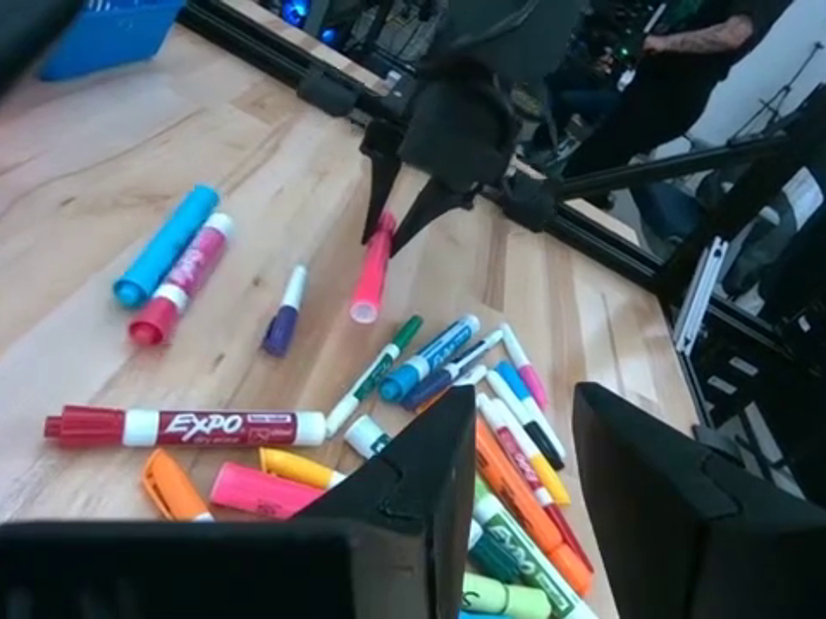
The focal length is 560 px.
Suppose a toss meant for the red marker @ x=90, y=427 hit the green marker @ x=369, y=379 instead. Did it go wide to the left or right of the target, as seen by the camera?
Answer:
Right.
If the camera wanted to lean toward the red marker @ x=90, y=427, which way would it lean, right or left?
Answer:
Left.
If the green marker @ x=369, y=379 were spun around to face directly toward the blue marker @ x=152, y=265, which side of the picture would it be facing, left or right?
Answer:
Left.
Working right-to-left across the frame, which of the purple marker @ x=281, y=327 and the blue marker @ x=152, y=265 gets handled last, the blue marker @ x=152, y=265 or the purple marker @ x=281, y=327?
Answer:
The blue marker.
If I crop the image to keep only what lies left of the gripper, will the purple marker @ x=281, y=327 still be in the crop?
Answer:
Yes.
